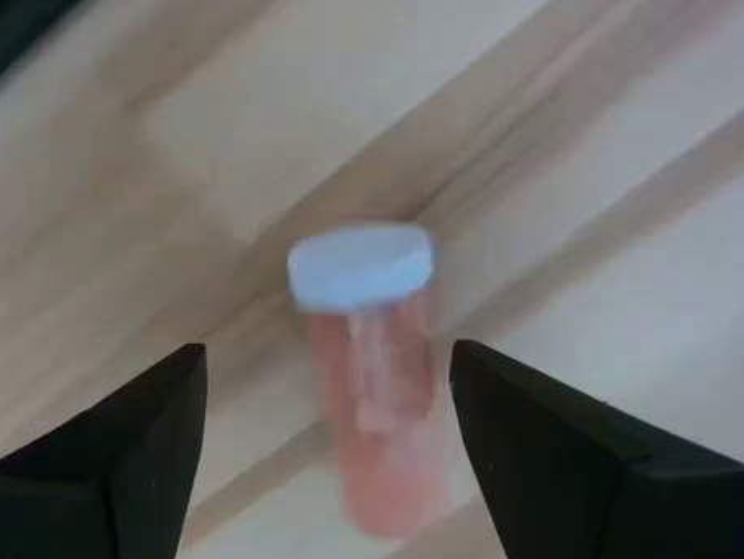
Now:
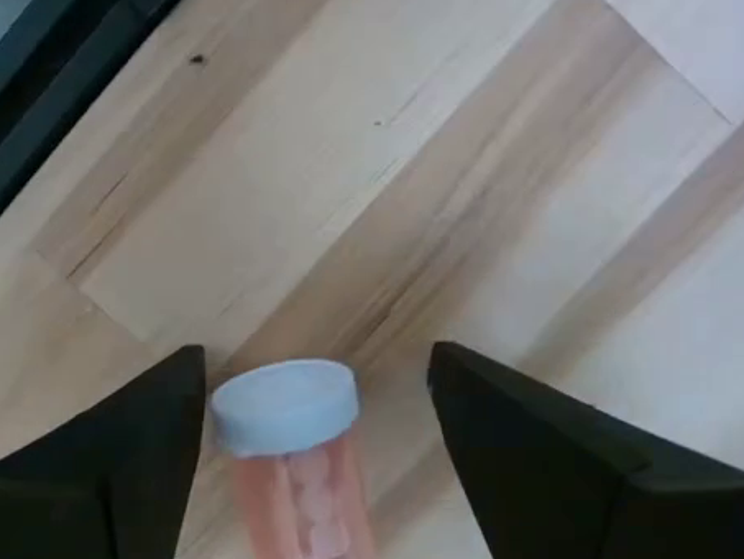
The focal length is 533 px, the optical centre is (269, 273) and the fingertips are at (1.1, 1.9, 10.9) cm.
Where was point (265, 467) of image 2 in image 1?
[338, 322]
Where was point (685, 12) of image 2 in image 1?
out of view
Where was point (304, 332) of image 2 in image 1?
[370, 188]
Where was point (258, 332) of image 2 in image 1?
[318, 189]
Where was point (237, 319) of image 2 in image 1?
[301, 174]
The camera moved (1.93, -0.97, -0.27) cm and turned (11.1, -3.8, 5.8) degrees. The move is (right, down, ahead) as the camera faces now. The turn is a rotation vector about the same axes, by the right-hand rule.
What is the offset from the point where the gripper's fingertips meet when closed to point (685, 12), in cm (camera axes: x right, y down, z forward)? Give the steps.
Same point in image 1: out of view, so can't triangulate
Estimated depth ≈ 10.0 cm
Right of the camera = (x - centre x) * depth / focal length = (685 - 269) * 10.0 / 533 = 7.8 cm
Down from the camera = (y - centre y) * depth / focal length = (12 - 273) * 10.0 / 533 = -4.9 cm
From the fingertips = (right, down, depth) - fingertips = (7.8, -4.9, 10.0) - (1.1, 1.9, 10.9) = (6.7, -6.8, -0.9) cm
Is that point where the fingertips would close? no
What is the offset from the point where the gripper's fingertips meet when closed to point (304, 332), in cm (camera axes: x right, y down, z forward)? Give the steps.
Same point in image 1: (370, 188)
Lens distortion: small
With the camera's turn undone = (370, 188) rotated by (-11.1, 3.8, -5.8) degrees = (402, 280)
Disparity in x = 402 - 304 = 98 px
Pixels from centre = 402 - 269 = 133 px
Depth = (focal length * move right - pixels from centre * move ahead) / disparity = (533 * 1.93 - 133 * (-0.27)) / 98 = (1028.69 - (-35.91)) / 98 = 1064.6 / 98 = 10.9 cm
Right of the camera = (x - centre x) * depth / focal length = (304 - 269) * 10.9 / 533 = 0.7 cm
Down from the camera = (y - centre y) * depth / focal length = (332 - 273) * 10.9 / 533 = 1.2 cm
From the fingertips = (right, down, depth) - fingertips = (0.7, 1.2, 10.9) - (1.1, 1.9, 10.9) = (-0.4, -0.7, 0.0) cm
Is that point where the fingertips would close? yes
